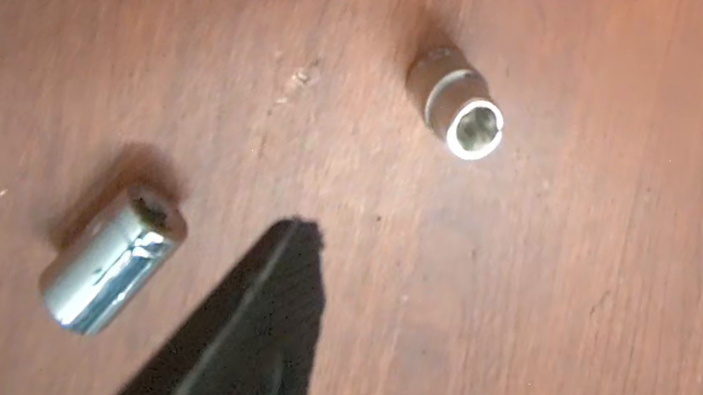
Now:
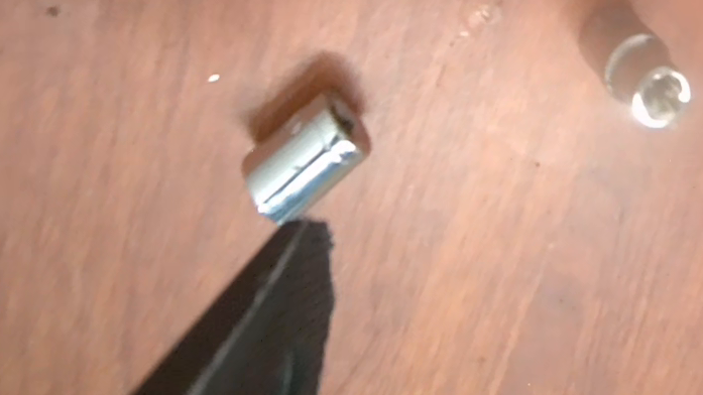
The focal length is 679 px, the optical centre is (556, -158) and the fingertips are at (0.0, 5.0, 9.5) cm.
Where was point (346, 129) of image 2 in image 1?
[155, 221]
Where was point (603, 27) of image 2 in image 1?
[427, 69]
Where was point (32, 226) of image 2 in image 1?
out of view
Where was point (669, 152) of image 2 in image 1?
[515, 180]
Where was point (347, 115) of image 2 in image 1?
[159, 205]
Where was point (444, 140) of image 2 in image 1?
[274, 212]
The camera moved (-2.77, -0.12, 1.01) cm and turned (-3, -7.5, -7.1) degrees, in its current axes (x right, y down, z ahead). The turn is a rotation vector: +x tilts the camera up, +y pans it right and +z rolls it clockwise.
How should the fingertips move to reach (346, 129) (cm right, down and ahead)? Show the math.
In image 1: (155, 221)
Lens distortion: small
Corrected for the turn = (155, 221) rotated by (3, 7.5, 7.1) degrees = (238, 110)
Parallax in x = 238 - 346 = -108 px
Pixels from centre = 238 - 556 = -318 px
Depth = (focal length * move right - pixels from centre * move ahead) / parallax = (679 * (-2.77) - (-318) * 1.01) / (-108) = (-1880.83 - (-321.18)) / (-108) = -1559.65 / (-108) = 14.4 cm
Right of the camera ~ -4.5 cm
Down from the camera ~ 5.7 cm
From the fingertips = (right, down, depth) - fingertips = (-4.5, 5.7, 14.4) - (0.0, 5.0, 9.5) = (-4.5, 0.7, 4.9) cm
Between the fingers? no
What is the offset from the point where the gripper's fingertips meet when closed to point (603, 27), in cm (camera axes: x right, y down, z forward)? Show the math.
In image 1: (427, 69)
Lens distortion: small
Corrected for the turn = (427, 69) rotated by (3, 7.5, 7.1) degrees = (495, 15)
Parallax in x = 495 - 603 = -108 px
Pixels from centre = 495 - 556 = -61 px
Depth = (focal length * move right - pixels from centre * move ahead) / parallax = (679 * (-2.77) - (-61) * 1.01) / (-108) = (-1880.83 - (-61.61)) / (-108) = -1819.22 / (-108) = 16.8 cm
Right of the camera ~ 1.2 cm
Down from the camera ~ 4.3 cm
From the fingertips = (right, down, depth) - fingertips = (1.2, 4.3, 16.8) - (0.0, 5.0, 9.5) = (1.2, -0.7, 7.3) cm
Between the fingers? no
